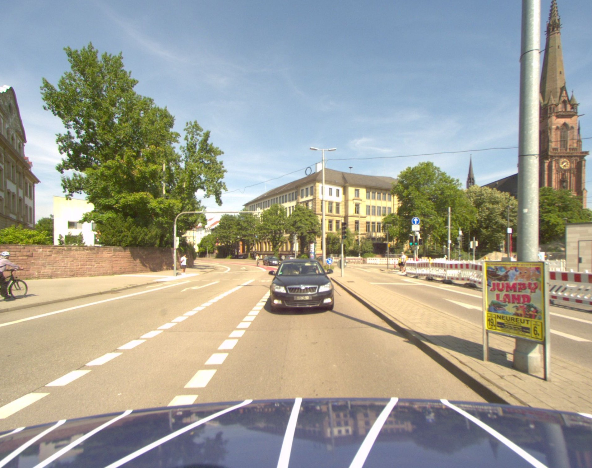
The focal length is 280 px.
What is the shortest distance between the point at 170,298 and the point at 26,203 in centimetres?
5548

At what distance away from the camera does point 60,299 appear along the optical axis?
1132 centimetres

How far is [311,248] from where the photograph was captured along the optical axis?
61.3 m

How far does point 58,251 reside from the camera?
63.6 feet

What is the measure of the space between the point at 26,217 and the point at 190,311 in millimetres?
52671

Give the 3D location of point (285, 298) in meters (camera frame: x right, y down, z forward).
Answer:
(-0.24, 1.64, 7.00)

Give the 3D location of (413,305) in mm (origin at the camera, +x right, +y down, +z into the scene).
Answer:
(3423, 2083, 8030)

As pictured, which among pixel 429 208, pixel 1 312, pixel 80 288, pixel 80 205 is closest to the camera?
pixel 1 312

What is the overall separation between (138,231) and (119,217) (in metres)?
2.29

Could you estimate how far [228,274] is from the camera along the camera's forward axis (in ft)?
82.2

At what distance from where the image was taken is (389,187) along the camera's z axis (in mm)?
77221

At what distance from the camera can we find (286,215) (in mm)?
74551

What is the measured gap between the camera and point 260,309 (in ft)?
28.6

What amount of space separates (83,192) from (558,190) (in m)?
98.6

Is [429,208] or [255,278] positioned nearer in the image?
[255,278]

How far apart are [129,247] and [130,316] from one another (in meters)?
18.5

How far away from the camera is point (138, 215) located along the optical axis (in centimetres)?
2573

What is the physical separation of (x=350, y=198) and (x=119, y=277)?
59.1 meters

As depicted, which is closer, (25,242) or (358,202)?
(25,242)

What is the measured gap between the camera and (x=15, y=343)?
19.1ft

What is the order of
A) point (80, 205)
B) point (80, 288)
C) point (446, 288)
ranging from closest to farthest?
1. point (446, 288)
2. point (80, 288)
3. point (80, 205)

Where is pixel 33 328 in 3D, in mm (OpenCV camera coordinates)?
(-6684, 2404, 7123)

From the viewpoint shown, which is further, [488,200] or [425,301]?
[488,200]
